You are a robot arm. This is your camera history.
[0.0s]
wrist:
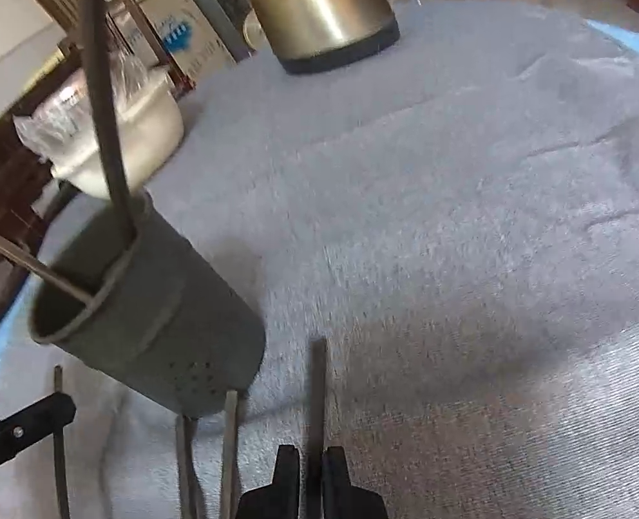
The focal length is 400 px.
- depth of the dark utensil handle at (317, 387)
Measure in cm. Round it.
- 18 cm
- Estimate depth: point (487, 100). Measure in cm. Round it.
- 28 cm
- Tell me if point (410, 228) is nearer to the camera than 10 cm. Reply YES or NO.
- NO
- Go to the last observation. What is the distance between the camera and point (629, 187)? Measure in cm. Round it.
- 18 cm
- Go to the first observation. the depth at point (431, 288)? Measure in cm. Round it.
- 19 cm
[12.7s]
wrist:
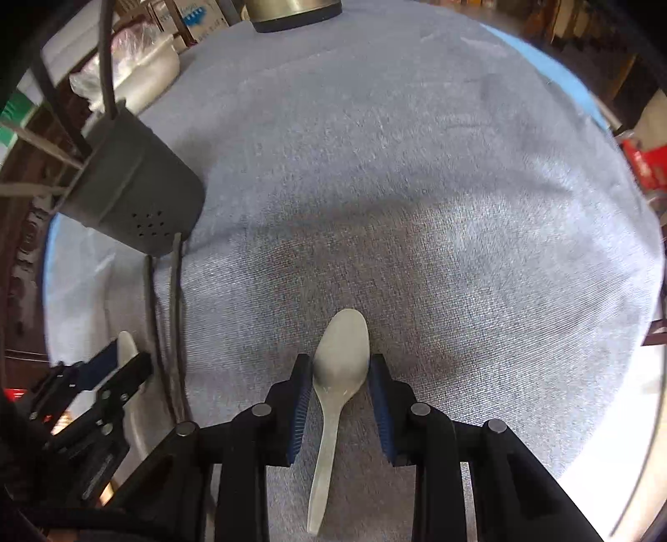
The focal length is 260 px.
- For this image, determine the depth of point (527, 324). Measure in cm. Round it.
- 11 cm
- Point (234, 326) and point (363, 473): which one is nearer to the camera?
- point (363, 473)
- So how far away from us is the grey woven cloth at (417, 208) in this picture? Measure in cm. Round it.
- 13 cm
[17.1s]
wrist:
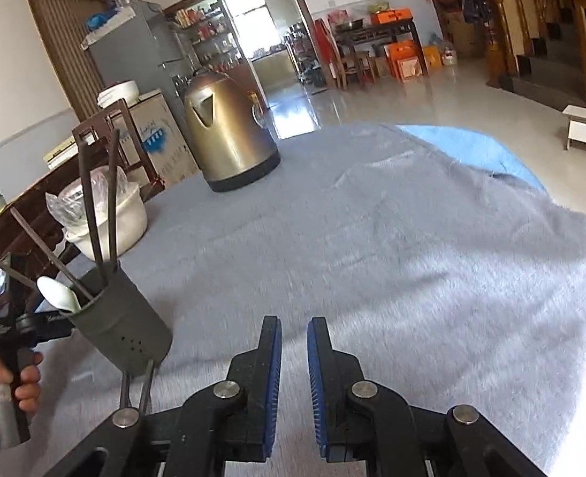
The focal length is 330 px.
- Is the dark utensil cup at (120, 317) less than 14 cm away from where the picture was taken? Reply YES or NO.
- NO
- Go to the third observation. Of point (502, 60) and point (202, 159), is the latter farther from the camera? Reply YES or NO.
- NO
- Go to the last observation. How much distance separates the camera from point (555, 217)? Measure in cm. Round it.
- 25 cm
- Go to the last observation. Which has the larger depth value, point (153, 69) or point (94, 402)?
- point (153, 69)
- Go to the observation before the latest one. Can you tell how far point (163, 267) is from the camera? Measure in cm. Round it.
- 15 cm
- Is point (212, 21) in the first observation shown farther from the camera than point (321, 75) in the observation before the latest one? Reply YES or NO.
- YES
